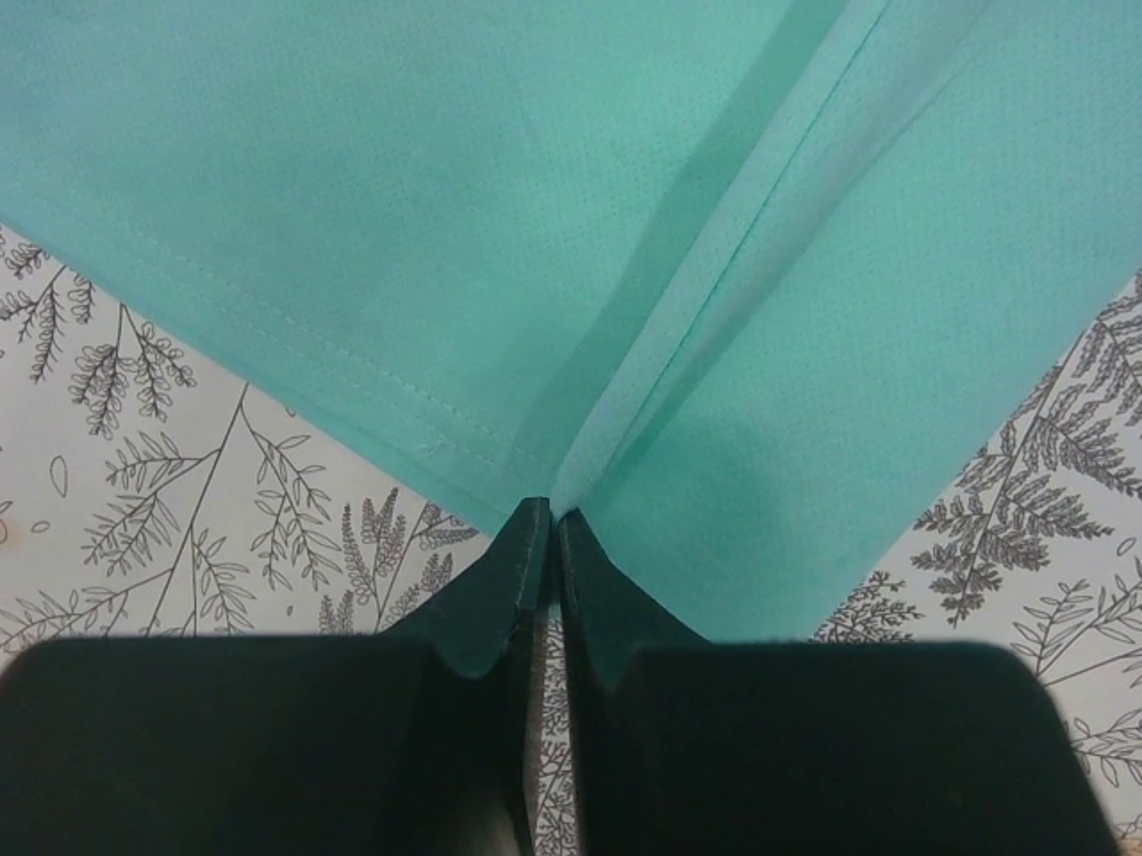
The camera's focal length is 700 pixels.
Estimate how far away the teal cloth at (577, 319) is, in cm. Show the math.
Real size ≈ 20.7 cm
Opposite edges: (154, 319), (1087, 319)
Size in pixels = 1087 - 154 = 933 px
Distance from the camera = focal length * real size / size in pixels = 700 * 20.7 / 933 = 15.5 cm
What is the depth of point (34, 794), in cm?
2.9
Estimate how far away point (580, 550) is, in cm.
11.1
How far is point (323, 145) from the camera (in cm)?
14.9
